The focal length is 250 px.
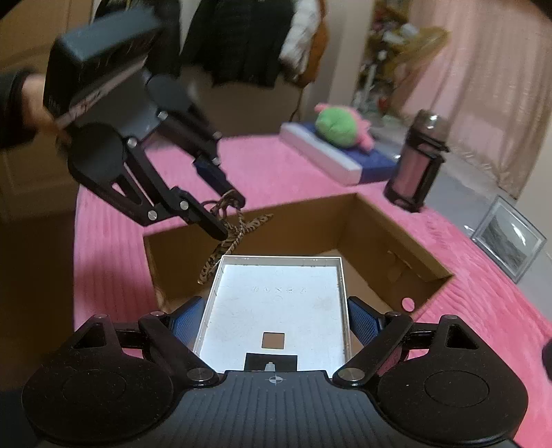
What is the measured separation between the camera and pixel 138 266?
0.354m

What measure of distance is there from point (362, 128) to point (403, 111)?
1603 mm

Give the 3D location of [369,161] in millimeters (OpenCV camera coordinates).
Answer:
(299, -235, 740)

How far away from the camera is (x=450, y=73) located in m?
1.377

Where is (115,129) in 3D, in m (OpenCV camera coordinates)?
(-0.107, -0.073, 0.140)

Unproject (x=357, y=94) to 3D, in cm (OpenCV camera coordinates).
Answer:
(67.1, -112.5, 174.5)

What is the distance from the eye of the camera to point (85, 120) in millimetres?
126

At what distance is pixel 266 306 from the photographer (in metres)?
0.132

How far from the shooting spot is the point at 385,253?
0.372m

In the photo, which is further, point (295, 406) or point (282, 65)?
point (282, 65)

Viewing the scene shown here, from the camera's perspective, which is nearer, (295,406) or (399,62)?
(295,406)

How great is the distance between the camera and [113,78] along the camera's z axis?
13.1cm

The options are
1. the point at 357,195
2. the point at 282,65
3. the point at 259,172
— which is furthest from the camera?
the point at 282,65

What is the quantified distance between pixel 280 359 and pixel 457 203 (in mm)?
1004

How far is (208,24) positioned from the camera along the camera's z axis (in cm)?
95.1

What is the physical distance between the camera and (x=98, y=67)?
0.104m

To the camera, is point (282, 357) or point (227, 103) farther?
point (227, 103)

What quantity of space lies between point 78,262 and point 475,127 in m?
2.290

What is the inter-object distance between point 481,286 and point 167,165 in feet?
2.656

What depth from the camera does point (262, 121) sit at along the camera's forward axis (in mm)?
1628

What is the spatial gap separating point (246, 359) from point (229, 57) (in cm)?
118.3

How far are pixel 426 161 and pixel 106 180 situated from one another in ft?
2.246

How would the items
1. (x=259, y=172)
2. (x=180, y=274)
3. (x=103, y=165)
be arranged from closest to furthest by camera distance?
1. (x=103, y=165)
2. (x=180, y=274)
3. (x=259, y=172)
